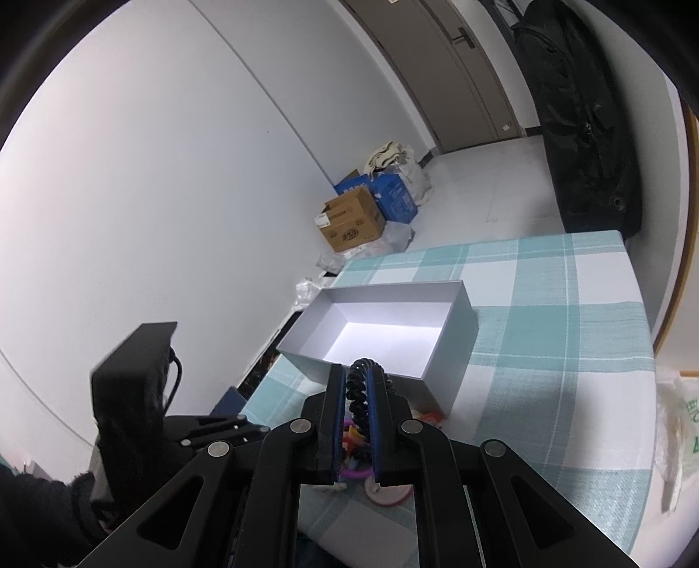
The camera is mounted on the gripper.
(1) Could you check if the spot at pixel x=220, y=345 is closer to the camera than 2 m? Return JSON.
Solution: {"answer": true}
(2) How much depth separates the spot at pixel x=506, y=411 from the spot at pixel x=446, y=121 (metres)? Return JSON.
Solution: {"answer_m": 1.764}
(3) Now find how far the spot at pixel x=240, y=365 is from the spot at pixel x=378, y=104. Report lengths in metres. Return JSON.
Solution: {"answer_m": 2.049}
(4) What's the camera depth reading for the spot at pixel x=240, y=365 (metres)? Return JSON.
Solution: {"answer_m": 1.084}
